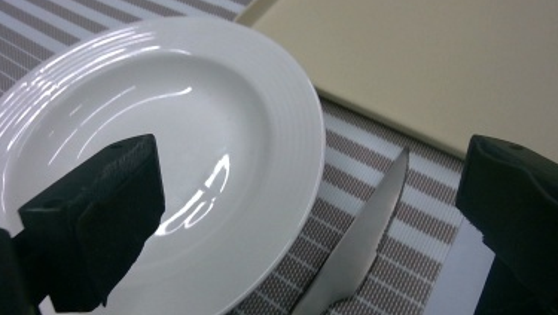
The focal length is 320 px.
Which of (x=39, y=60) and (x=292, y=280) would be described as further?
(x=39, y=60)

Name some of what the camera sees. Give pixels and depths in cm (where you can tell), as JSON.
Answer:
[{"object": "beige tray", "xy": [451, 64], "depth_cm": 23.2}, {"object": "steel knife", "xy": [348, 253], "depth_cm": 17.3}, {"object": "white plate", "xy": [158, 131]}]

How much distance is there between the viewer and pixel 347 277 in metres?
0.167

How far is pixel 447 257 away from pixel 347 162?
0.077m

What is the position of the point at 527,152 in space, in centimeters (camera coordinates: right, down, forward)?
(6.2, -0.1, 7.8)

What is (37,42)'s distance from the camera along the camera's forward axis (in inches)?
11.45

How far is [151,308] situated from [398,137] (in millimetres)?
170

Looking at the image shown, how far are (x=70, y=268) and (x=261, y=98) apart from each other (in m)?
0.154

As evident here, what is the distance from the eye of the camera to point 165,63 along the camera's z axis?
0.231 m

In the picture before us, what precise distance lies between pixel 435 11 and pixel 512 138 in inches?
5.05

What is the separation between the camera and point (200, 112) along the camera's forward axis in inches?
8.72

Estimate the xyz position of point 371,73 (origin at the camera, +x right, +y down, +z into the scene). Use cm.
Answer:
(6.8, -6.1, 23.5)

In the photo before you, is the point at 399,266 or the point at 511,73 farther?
the point at 511,73

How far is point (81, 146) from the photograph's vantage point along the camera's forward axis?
0.706ft

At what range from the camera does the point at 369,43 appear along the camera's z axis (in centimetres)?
25.0

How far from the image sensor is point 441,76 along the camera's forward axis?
8.93 inches

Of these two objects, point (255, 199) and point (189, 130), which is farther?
point (189, 130)

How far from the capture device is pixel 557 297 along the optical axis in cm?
6.2
